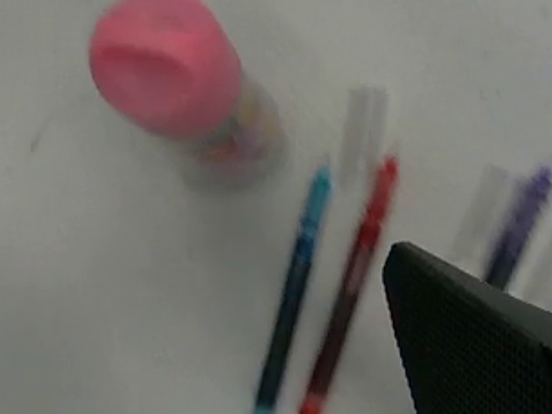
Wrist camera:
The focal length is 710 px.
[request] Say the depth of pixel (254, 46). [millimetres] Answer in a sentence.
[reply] The estimated depth of pixel (254, 46) from the camera is 331 mm.
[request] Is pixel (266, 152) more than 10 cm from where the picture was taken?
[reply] yes
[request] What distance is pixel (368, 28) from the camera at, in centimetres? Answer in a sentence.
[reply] Pixel (368, 28) has a depth from the camera of 32.5 cm.
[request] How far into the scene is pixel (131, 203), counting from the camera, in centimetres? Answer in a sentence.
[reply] The camera is separated from pixel (131, 203) by 32.8 cm.
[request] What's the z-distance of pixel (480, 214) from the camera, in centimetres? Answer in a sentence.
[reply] From the viewpoint of this photo, pixel (480, 214) is 30.7 cm away.
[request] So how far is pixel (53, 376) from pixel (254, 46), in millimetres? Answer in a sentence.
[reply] distance from pixel (53, 376) to pixel (254, 46) is roughly 179 mm
